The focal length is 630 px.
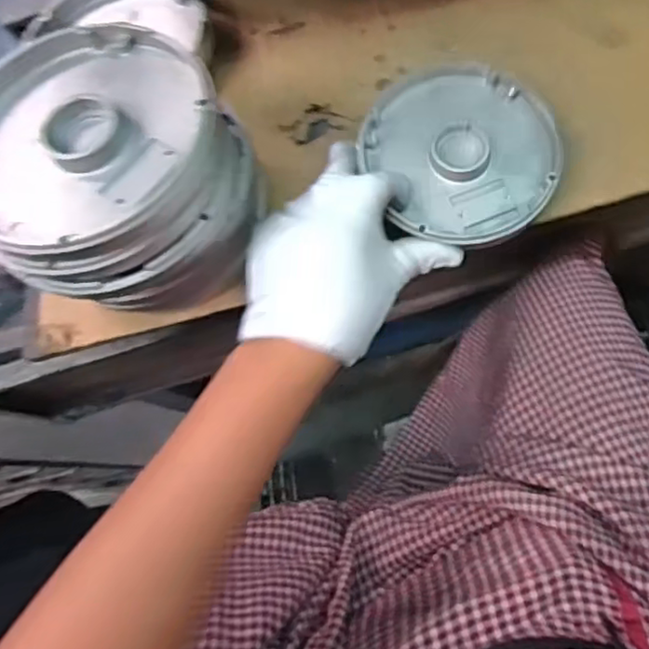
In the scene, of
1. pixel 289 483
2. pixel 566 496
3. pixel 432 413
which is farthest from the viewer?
pixel 289 483

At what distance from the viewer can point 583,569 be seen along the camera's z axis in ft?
1.340

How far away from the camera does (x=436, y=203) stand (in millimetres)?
426

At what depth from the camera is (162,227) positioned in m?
0.367

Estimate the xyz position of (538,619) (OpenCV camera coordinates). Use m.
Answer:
(0.132, 0.172, 0.406)

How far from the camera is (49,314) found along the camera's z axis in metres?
0.489

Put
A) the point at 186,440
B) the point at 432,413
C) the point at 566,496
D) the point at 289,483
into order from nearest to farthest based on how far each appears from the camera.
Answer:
the point at 186,440 → the point at 566,496 → the point at 432,413 → the point at 289,483

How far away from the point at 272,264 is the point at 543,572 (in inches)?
10.00

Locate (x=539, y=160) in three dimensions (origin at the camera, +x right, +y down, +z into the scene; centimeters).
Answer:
(15.1, -11.6, 41.6)

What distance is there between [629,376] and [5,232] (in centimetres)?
43.8

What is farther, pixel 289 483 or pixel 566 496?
pixel 289 483

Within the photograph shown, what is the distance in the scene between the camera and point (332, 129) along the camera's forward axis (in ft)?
1.606

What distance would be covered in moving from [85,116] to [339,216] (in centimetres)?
15.1

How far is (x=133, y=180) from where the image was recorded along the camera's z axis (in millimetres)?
370

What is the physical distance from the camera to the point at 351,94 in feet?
1.617

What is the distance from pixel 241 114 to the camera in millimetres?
498

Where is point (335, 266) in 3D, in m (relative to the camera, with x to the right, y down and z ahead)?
(0.008, -0.037, 0.377)

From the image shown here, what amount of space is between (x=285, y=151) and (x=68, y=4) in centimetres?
22.7

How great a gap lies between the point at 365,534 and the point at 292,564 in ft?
0.202

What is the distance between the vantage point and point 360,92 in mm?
492

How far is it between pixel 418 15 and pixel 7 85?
301 millimetres

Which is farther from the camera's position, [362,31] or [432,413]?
[432,413]
